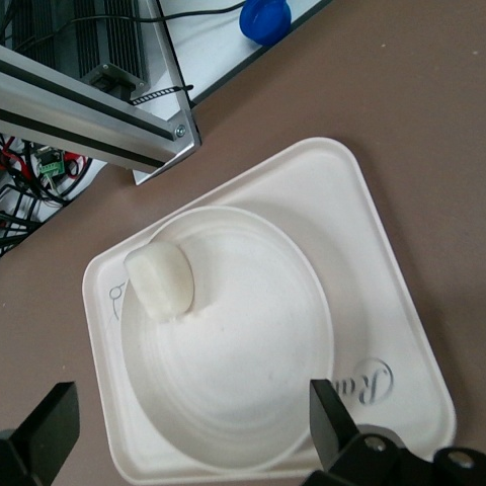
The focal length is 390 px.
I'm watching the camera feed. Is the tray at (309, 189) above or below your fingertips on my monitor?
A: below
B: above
B
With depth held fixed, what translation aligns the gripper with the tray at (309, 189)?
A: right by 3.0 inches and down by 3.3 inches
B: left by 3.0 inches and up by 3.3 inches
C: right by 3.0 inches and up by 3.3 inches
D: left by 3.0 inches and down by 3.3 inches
C
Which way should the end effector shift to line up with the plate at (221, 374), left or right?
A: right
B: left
A
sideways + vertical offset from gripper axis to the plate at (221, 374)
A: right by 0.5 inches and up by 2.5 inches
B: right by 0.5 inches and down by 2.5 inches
B
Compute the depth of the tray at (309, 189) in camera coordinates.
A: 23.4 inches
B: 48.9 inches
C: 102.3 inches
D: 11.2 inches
D
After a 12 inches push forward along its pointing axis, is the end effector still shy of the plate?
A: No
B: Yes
A
